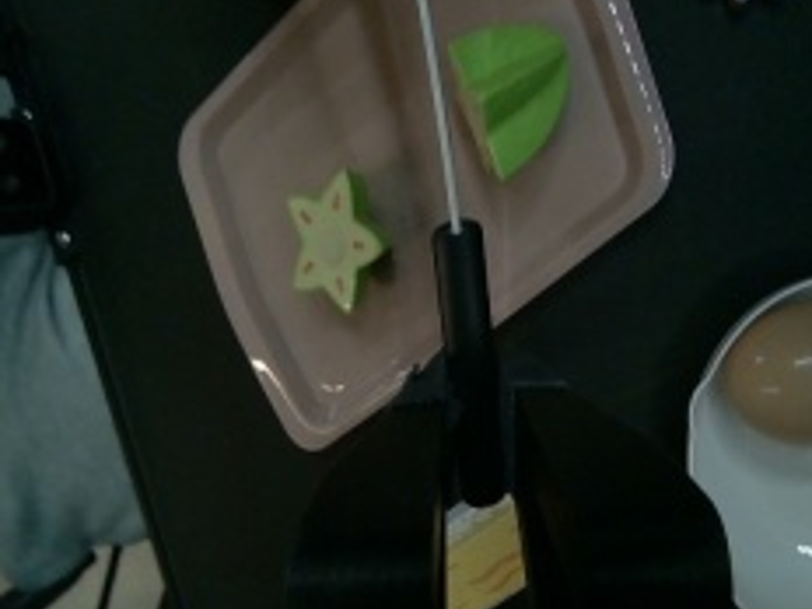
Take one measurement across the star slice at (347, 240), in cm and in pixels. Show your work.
Actual span: about 4.0 cm
Edge pixels: (295, 263), (376, 228)
Span in the image = sqrt((376 - 295)^2 + (263 - 228)^2) = 88 px
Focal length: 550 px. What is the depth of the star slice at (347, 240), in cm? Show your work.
Distance from the camera = focal length * actual span / span in the image = 550 * 4.0 / 88 = 25.0 cm
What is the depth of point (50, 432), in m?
0.472
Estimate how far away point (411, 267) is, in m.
0.267
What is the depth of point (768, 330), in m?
0.205
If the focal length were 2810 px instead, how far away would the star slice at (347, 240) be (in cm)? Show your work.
Distance from the camera = focal length * actual span / span in the image = 2810 * 4.0 / 88 = 127.7 cm
